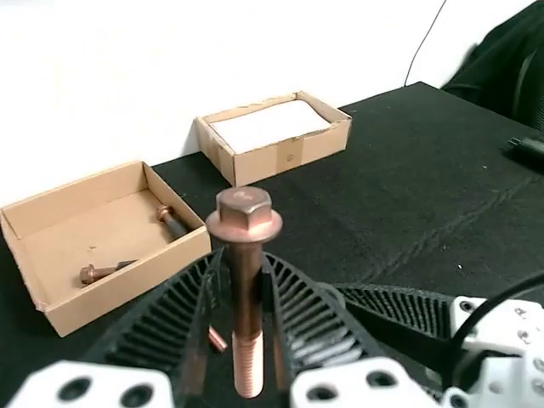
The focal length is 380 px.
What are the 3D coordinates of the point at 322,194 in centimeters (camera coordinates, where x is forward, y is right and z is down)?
(48.2, 6.3, -1.3)

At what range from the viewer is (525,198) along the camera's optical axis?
479mm

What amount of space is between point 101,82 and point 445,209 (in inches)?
16.73

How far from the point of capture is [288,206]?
0.463 m

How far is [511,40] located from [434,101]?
17.4 cm

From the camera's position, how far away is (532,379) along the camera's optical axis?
0.115 metres

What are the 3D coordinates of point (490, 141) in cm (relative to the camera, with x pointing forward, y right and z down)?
(57.8, 32.6, -9.4)

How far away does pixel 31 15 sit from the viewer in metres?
0.361

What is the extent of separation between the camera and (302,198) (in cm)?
47.6

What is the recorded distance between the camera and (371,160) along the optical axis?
0.540 meters

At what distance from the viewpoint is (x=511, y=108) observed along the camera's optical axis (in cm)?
66.7

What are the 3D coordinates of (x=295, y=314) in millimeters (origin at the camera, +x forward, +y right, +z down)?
(97, 6, 28)

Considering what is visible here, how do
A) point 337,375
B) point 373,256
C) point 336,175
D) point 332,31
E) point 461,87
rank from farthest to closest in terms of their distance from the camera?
point 461,87, point 332,31, point 336,175, point 373,256, point 337,375

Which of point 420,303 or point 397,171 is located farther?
point 397,171

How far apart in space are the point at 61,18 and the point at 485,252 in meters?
0.494

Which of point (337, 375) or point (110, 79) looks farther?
point (110, 79)

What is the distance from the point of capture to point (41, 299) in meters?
0.323

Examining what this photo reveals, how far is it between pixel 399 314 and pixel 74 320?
282 mm

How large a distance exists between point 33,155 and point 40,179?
3.2cm

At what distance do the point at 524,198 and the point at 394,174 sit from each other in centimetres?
15.6

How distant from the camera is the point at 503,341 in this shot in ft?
0.423

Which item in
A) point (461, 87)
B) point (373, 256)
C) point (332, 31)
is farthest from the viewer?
point (461, 87)

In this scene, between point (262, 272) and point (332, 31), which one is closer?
point (262, 272)
